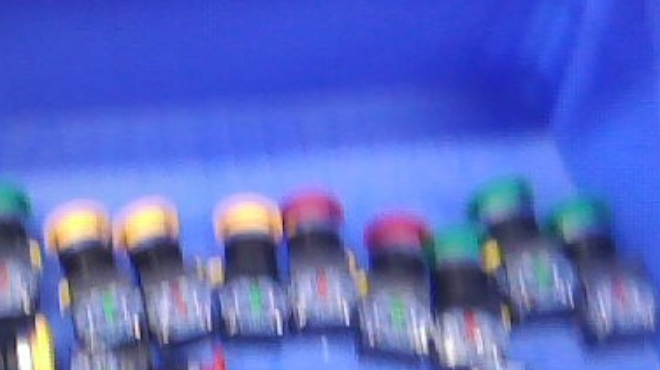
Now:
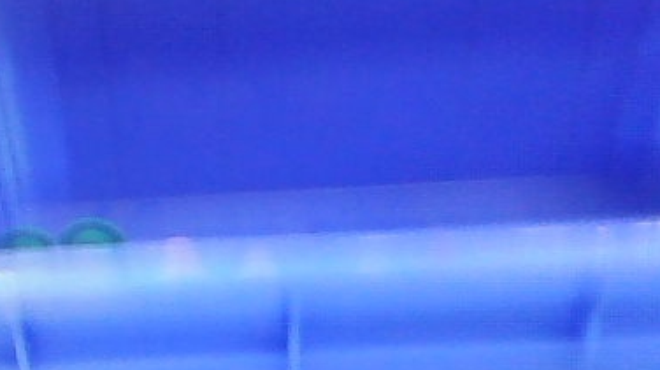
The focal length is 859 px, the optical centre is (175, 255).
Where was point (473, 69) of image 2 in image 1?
[357, 1]
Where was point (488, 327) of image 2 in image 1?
out of view
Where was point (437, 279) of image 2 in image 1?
out of view
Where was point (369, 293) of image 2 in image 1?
out of view
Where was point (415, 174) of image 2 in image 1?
[299, 88]
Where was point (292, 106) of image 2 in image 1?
[183, 35]
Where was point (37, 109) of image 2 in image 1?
out of view
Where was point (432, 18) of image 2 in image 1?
out of view
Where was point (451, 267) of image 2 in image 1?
out of view
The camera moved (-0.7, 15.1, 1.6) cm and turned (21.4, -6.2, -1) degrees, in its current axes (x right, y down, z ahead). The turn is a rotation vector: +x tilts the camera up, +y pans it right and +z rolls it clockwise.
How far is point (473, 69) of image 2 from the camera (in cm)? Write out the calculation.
Match in image 1: (357, 1)
Lens distortion: small
With the camera's turn undone = (357, 1) rotated by (-21.4, 6.2, 1) degrees = (450, 331)
Disparity in y = 331 - 69 = 262 px
Pixels from centre = 331 - 255 = 76 px
Depth = (focal length × move down - pixels from centre × move ahead) / disparity = (859 × 15.1 - 76 × 1.6) / 262 = (12970.9 - 121.6) / 262 = 12849.3 / 262 = 49.0 cm
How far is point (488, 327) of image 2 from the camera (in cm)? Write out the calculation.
Match in image 1: out of view, so can't triangulate
Depth by eye ≈ 19.9 cm
